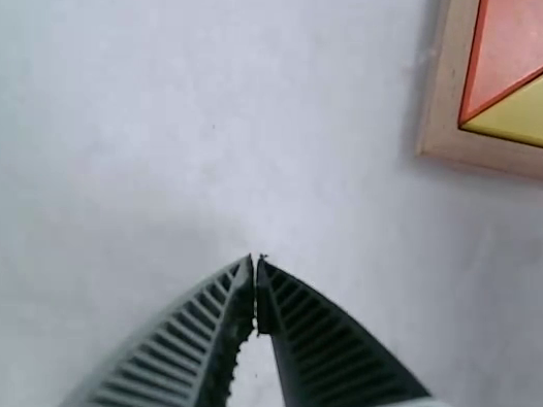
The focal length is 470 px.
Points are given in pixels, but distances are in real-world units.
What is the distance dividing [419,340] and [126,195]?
10.3 centimetres

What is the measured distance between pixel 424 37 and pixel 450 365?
0.350 ft

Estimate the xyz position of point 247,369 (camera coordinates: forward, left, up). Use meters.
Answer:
(0.144, 0.007, -0.051)

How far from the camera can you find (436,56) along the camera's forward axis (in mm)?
153

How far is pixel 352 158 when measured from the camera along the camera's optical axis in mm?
151

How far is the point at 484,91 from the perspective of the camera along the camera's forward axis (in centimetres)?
15.2

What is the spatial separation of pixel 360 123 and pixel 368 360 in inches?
3.28

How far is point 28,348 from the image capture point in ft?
0.474

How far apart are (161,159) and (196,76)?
1.16 inches

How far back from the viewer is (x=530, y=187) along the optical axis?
15.2 centimetres

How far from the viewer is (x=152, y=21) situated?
154 millimetres

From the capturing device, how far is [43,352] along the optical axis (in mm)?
144

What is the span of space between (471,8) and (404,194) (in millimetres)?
67

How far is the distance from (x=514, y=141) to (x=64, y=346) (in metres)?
0.157

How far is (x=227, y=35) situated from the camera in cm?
15.4

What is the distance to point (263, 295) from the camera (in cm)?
11.6

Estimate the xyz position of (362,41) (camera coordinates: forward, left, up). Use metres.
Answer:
(0.154, -0.030, 0.054)

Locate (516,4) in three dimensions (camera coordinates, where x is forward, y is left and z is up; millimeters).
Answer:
(155, -83, 67)
